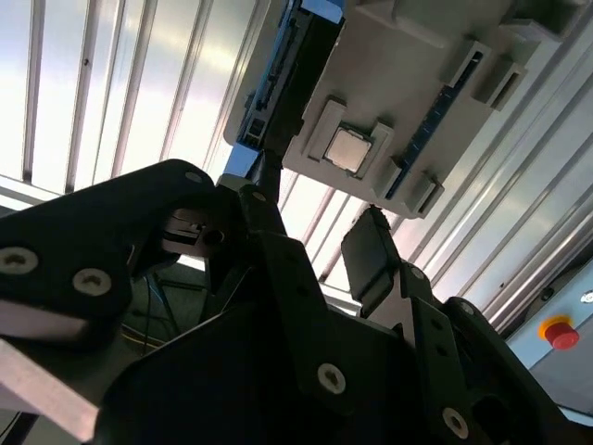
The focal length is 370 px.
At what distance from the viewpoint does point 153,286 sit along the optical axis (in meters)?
1.35

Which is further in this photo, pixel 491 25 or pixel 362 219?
pixel 491 25

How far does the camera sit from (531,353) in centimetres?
42.5

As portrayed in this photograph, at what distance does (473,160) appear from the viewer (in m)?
0.35

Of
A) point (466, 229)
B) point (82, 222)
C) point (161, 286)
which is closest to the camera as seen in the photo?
point (82, 222)

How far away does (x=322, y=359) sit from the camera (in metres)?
0.07

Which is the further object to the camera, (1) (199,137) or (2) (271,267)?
(1) (199,137)

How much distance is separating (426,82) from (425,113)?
0.03 metres

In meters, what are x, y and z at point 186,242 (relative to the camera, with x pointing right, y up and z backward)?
(-0.030, -0.006, -0.102)

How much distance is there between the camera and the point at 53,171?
0.35 metres

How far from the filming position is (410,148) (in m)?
0.33

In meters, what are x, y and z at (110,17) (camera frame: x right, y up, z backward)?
(-0.147, 0.162, -0.290)

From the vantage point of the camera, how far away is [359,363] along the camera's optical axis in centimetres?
8.0

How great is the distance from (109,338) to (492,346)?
0.10 meters

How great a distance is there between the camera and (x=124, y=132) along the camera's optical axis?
33.7 cm

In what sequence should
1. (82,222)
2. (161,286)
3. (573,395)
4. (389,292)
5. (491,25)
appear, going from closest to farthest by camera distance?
(82,222)
(389,292)
(491,25)
(573,395)
(161,286)

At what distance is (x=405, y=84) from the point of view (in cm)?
30.7

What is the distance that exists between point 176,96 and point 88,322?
0.30 meters

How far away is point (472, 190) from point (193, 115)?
278mm

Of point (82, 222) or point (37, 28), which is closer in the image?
point (82, 222)

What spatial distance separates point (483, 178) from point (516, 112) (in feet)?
0.22

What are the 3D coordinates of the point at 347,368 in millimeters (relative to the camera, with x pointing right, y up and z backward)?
(10, -27, -68)

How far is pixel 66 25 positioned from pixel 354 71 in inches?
9.28
